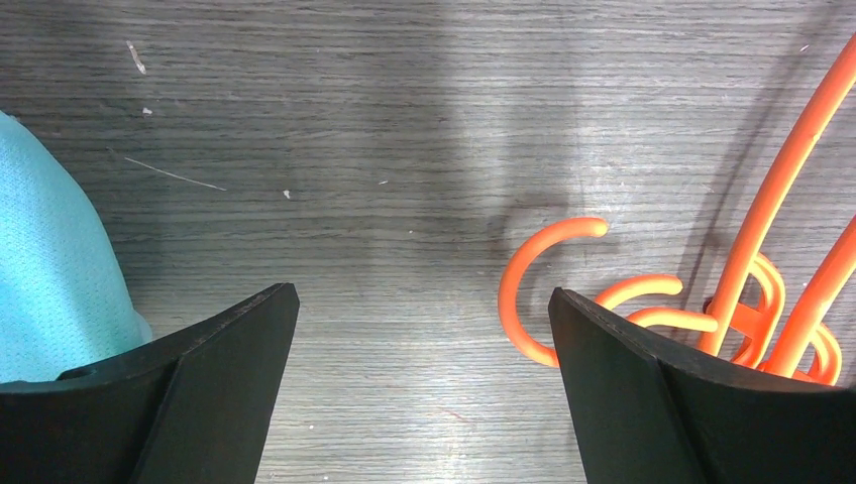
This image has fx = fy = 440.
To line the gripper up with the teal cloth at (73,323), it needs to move nine centimetres left.
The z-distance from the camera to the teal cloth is eleven centimetres.
